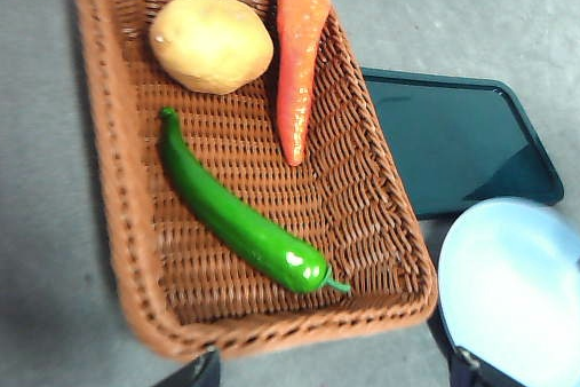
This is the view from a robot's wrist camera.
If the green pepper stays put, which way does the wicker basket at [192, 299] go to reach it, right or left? Right
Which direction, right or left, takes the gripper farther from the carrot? Right
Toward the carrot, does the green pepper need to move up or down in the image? Up
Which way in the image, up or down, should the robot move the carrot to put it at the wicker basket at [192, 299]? Down
